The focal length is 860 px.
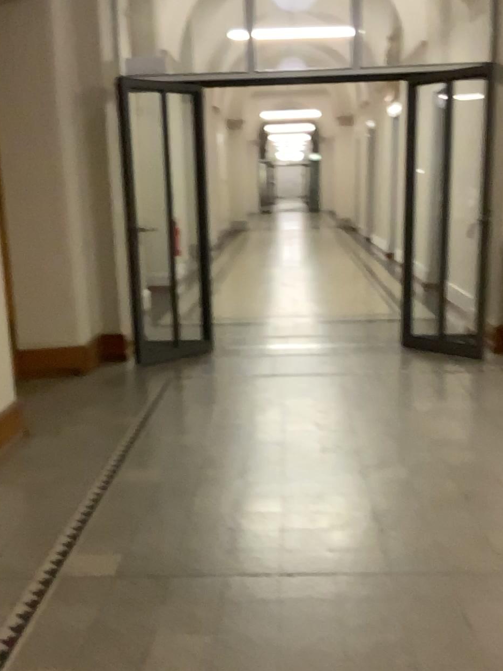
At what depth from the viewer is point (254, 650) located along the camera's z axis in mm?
2555

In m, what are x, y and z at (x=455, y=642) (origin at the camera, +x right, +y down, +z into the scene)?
(0.62, 0.93, 2.57)

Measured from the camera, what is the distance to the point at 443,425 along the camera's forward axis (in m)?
4.82

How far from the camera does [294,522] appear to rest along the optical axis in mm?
3548

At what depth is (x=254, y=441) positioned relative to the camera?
183 inches

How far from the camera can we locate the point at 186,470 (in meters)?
4.24

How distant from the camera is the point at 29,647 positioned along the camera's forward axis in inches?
103

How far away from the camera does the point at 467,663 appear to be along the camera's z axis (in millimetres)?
2458

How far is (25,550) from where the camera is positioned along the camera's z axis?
3.33 m

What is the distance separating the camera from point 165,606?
2849 millimetres

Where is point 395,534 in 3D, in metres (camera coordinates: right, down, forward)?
(0.57, 0.79, 3.40)
